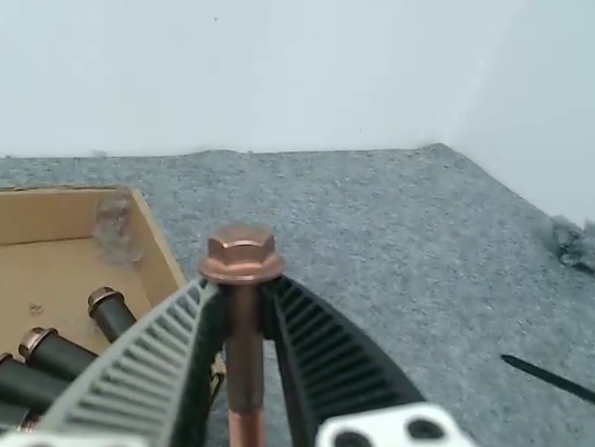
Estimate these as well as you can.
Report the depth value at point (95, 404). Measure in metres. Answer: 0.078 metres.
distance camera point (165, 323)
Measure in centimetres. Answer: 9.9 centimetres.
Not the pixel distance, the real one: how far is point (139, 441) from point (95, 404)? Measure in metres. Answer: 0.013 metres.
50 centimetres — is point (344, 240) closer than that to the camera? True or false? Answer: True.
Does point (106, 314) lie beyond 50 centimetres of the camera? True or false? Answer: False.
